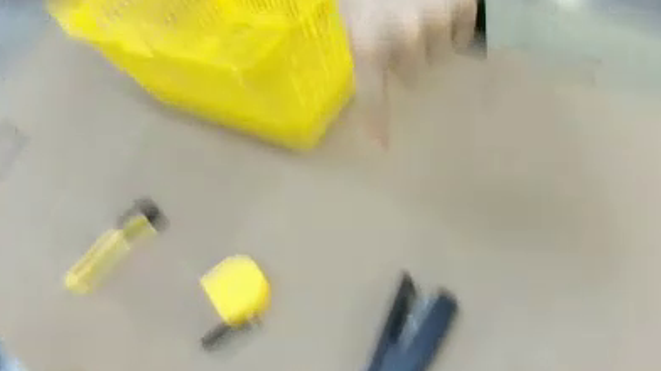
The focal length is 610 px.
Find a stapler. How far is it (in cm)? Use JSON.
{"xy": [407, 339], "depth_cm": 51.3}
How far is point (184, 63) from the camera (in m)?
0.593
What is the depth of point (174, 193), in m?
0.707
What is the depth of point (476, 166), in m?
0.602
